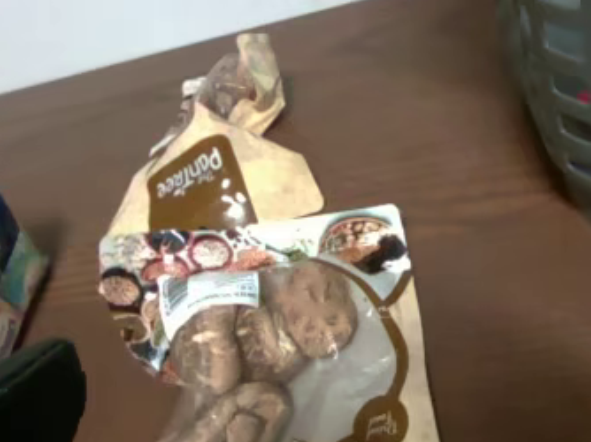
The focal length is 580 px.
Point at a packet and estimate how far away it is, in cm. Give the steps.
Position in the image: (273, 324)
Endpoints: (155, 374), (422, 343)
Size in the image = sqrt((422 - 155)^2 + (374 - 343)^2) = 269 px
Actual size: about 12.4 cm
Depth = focal length * actual size / size in the image = 580 * 12.4 / 269 = 26.7 cm
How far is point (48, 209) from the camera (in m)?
0.45
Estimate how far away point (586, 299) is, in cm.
27.4
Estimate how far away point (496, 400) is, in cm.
24.8
